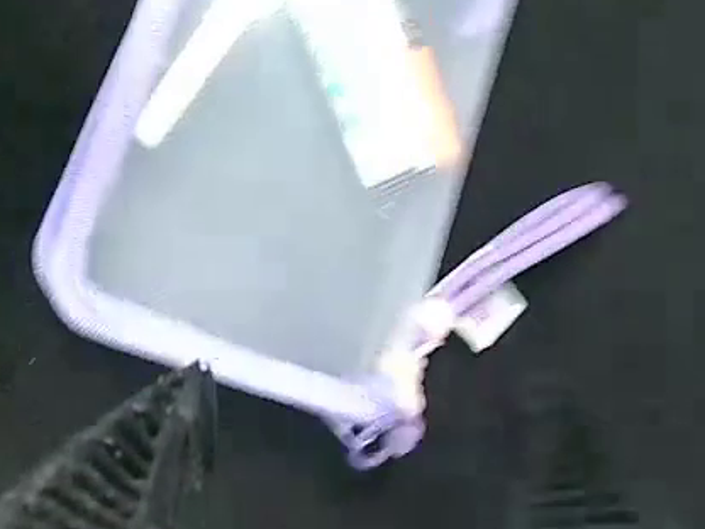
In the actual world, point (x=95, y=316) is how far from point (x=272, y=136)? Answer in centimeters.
8.7 centimeters.
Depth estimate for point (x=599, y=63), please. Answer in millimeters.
315 millimeters.
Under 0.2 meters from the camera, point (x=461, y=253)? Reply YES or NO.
NO.
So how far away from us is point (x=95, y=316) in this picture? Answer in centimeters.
24.5 centimeters.
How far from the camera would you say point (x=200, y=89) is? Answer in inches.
10.4 inches.
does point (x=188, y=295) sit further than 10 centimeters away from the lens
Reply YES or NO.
YES.
